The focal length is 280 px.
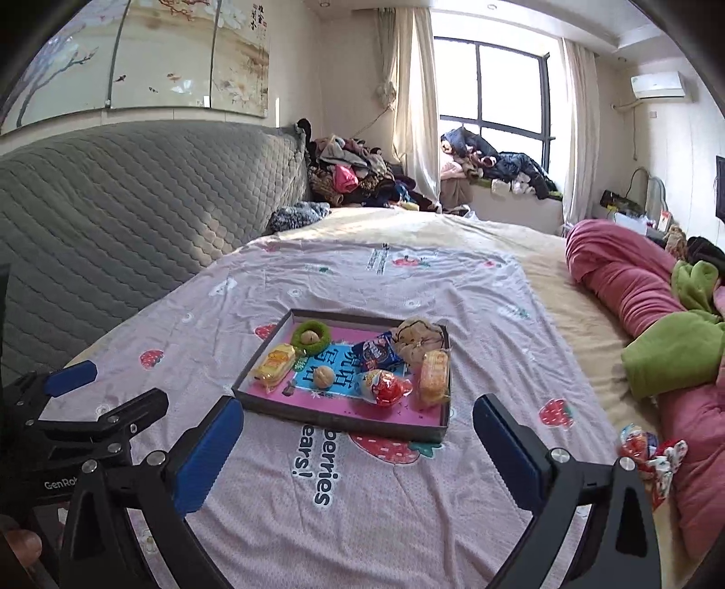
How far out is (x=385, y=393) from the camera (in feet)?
1.136

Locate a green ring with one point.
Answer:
[310,337]

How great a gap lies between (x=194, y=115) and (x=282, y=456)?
57.06 inches

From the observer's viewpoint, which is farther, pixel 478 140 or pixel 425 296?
pixel 478 140

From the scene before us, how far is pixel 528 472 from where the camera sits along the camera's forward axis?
0.210 ft

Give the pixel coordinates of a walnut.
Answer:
[324, 377]

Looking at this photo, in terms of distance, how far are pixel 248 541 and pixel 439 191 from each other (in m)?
2.663

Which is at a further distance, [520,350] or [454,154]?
[454,154]

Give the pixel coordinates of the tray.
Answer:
[340,418]

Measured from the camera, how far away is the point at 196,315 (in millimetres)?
572

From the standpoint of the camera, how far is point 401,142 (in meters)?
2.206

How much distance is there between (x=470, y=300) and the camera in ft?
2.015

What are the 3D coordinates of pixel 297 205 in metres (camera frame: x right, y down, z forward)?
(-0.368, -0.654, 1.504)

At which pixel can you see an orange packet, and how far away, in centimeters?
(436, 377), 36.8 centimeters

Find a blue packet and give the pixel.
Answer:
(378, 354)

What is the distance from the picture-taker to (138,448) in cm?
26.9

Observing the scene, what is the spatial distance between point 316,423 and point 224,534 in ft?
0.641

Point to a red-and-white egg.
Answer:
(384, 389)

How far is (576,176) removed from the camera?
6.089 feet

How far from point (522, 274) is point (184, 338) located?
92.7 centimetres

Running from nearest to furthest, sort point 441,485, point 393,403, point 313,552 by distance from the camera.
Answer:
point 313,552, point 441,485, point 393,403

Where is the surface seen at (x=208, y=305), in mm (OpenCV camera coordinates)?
(-372, -29, 613)

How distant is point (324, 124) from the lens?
229.7 centimetres
